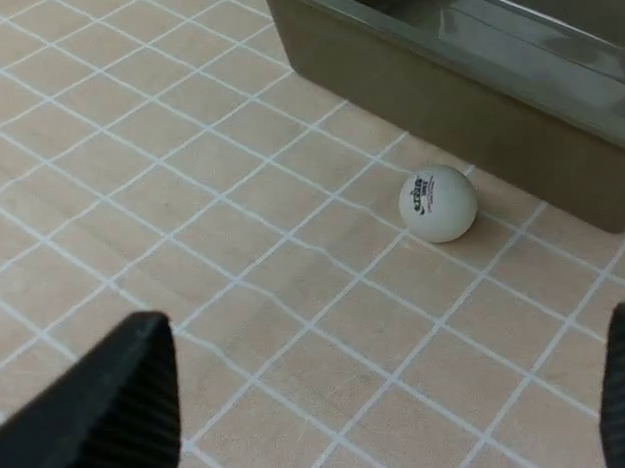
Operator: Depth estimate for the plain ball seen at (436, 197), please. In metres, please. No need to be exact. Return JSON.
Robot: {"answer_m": 0.45}
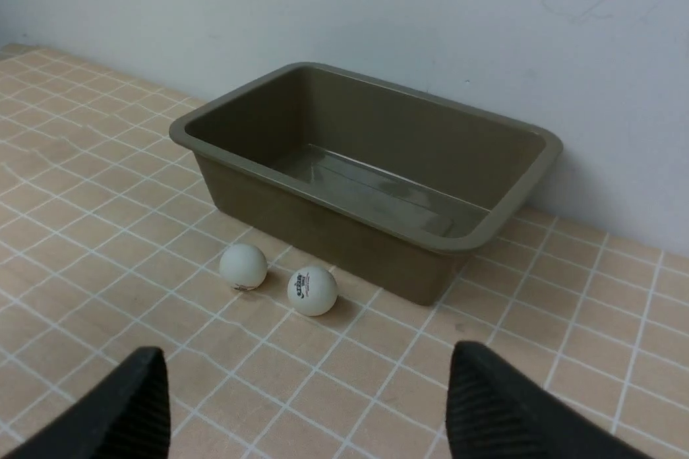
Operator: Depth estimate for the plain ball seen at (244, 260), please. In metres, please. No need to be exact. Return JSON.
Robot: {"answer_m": 0.49}
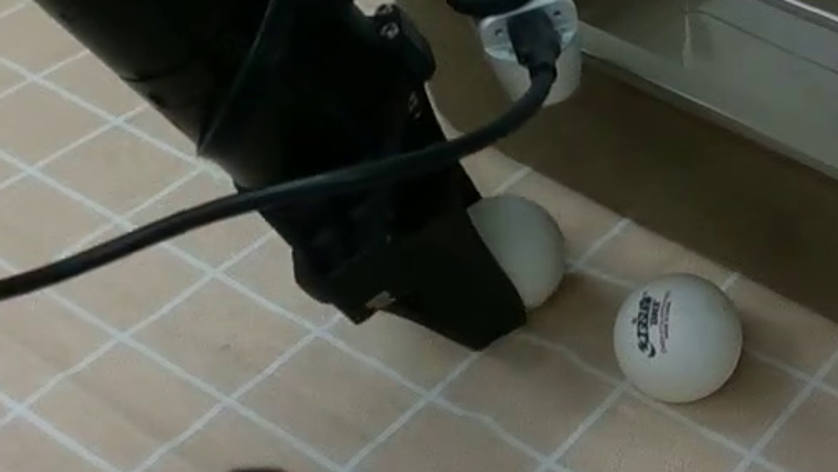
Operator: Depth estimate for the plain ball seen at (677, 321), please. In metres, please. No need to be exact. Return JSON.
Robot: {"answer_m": 0.46}
